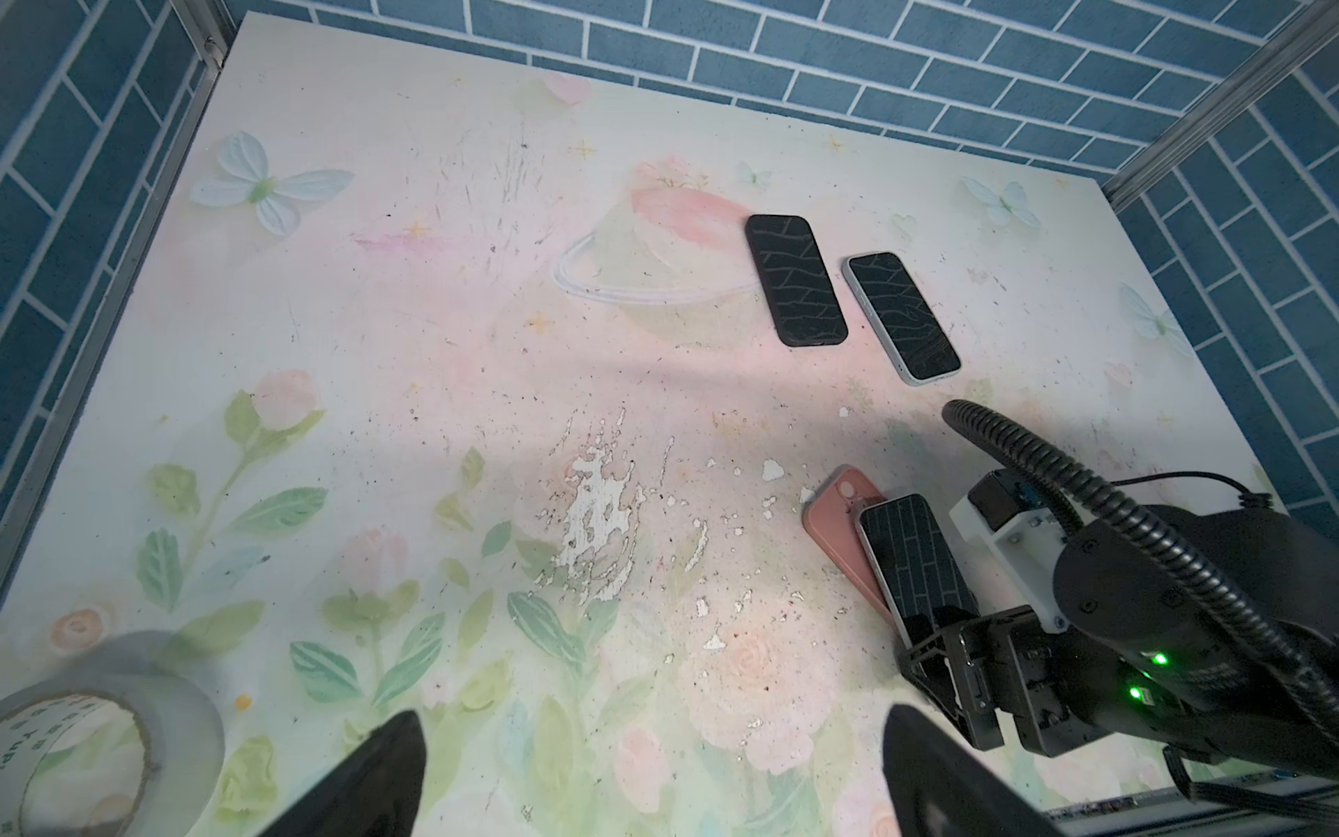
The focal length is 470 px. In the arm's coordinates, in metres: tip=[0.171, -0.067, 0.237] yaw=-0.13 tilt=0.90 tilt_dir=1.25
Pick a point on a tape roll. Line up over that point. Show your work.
Tape roll: at (178, 722)
Spot straight below the gripper: (562, 696)
Gap right in the picture ≈ -0.192 m
Gap up in the picture ≈ -0.007 m
Picture right, in the arm's axes = (cos(yaw), sin(yaw)) = (cos(-0.13), sin(-0.13)) = (0.992, -0.130)
Picture up, in the arm's axes = (-sin(yaw), cos(yaw)) = (0.130, 0.992)
Move = gap right × picture right + gap up × picture up = -0.192 × (0.992, -0.130) + (-0.007) × (0.130, 0.992) = (-0.191, 0.018) m
Target = tip + move = (0.171, -0.067) + (-0.191, 0.018) = (-0.020, -0.049) m
Length of the move = √((-0.191)² + 0.018²) = 0.192 m
Lined up already (within 0.02 m)? 0.192 ≥ 0.02, so no
